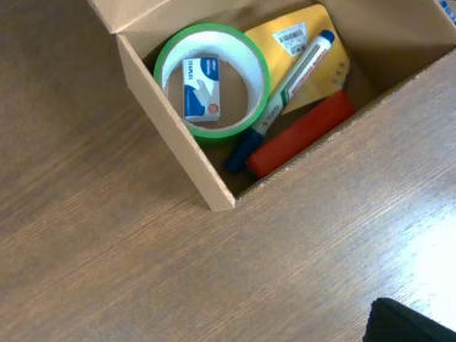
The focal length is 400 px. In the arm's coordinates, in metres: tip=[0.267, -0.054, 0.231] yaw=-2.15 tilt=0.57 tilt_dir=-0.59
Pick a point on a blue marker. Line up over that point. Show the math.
Blue marker: pixel (312, 56)
Spot straight below the gripper: (173, 250)
Error right in the picture: about 0.116 m
Error up in the picture: about 0.164 m
Picture right, in the arm's axes = (cos(yaw), sin(yaw)) = (cos(-2.15), sin(-2.15)) = (-0.547, -0.837)
Picture up, in the arm's axes = (-sin(yaw), cos(yaw)) = (0.837, -0.547)
Move = error right * picture right + error up * picture up = 0.116 * (-0.547, -0.837) + 0.164 * (0.837, -0.547) = (0.074, -0.187) m
Goal = tip + move = (0.267, -0.054) + (0.074, -0.187) = (0.341, -0.241) m
Length of the move = sqrt(0.074^2 + (-0.187)^2) = 0.201 m
Lined up before the move (within 0.02 m)? 0.201 >= 0.02, so no
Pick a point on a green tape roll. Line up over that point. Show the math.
Green tape roll: pixel (211, 38)
Spot straight below the gripper: (173, 250)
Error right in the picture: about 0.027 m
Error up in the picture: about 0.168 m
Picture right, in the arm's axes = (cos(yaw), sin(yaw)) = (cos(-2.15), sin(-2.15)) = (-0.547, -0.837)
Picture up, in the arm's axes = (-sin(yaw), cos(yaw)) = (0.837, -0.547)
Move = error right * picture right + error up * picture up = 0.027 * (-0.547, -0.837) + 0.168 * (0.837, -0.547) = (0.126, -0.114) m
Goal = tip + move = (0.267, -0.054) + (0.126, -0.114) = (0.393, -0.168) m
Length of the move = sqrt(0.126^2 + (-0.114)^2) = 0.170 m
Lined up before the move (within 0.02 m)? 0.170 >= 0.02, so no
